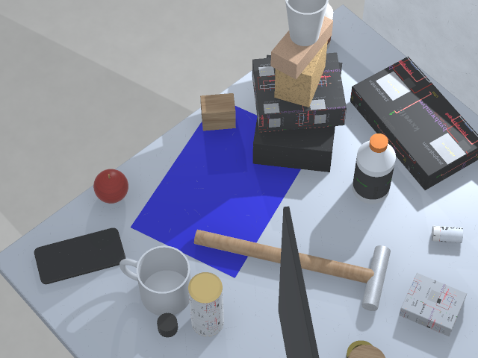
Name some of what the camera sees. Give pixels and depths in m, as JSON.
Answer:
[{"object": "phone", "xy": [79, 256], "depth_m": 1.989}, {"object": "battery", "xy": [447, 234], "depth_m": 1.988}]

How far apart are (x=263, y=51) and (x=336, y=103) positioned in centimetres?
126.1

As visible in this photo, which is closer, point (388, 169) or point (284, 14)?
point (388, 169)

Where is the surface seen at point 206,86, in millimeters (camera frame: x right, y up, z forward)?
(-88, 249, 3186)

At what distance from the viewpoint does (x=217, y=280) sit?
71.77 inches

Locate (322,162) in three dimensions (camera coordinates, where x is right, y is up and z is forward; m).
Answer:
(0.145, 0.028, 2.058)

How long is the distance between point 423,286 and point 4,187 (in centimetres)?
142.6

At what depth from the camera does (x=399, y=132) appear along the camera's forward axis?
6.780ft

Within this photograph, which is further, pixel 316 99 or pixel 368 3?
pixel 368 3

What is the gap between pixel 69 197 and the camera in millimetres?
3008

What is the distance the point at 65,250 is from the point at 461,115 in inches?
29.56

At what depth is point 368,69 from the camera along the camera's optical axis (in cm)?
219.8

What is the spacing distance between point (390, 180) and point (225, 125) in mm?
318

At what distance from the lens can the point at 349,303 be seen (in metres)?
1.95

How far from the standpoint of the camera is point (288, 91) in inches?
78.25

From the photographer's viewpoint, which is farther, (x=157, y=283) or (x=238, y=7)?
(x=238, y=7)

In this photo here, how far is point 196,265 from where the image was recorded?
1.99 metres

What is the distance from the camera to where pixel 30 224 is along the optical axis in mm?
2968
